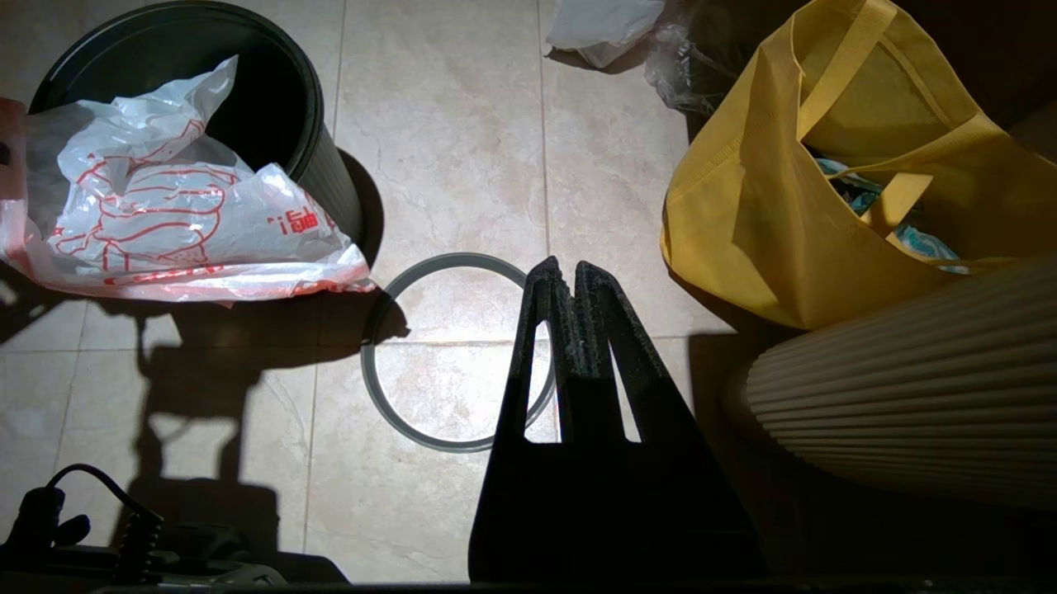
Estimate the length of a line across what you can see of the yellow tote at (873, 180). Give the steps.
Physical size ≈ 28.2 cm
Edge pixels: (743, 307), (966, 91)
Size in the image = √((966 - 743)² + (307 - 91)²) = 310 px
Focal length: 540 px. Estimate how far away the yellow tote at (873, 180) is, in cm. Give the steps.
Distance = focal length · physical size / size in the image = 540 · 28.2 / 310 = 49.1 cm
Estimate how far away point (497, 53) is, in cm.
80.9
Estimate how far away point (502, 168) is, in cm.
75.9
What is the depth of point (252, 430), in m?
0.66
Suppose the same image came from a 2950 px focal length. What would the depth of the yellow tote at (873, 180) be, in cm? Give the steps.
Distance = focal length · physical size / size in the image = 2950 · 28.2 / 310 = 268.4 cm
